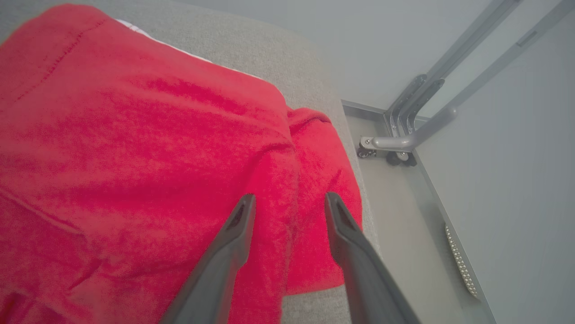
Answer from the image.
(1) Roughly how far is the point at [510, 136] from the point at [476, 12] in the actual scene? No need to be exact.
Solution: 14 in
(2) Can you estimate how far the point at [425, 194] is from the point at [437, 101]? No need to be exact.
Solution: 12 in
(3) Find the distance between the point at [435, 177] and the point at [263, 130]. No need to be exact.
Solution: 26 in
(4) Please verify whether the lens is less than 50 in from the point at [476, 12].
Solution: Yep
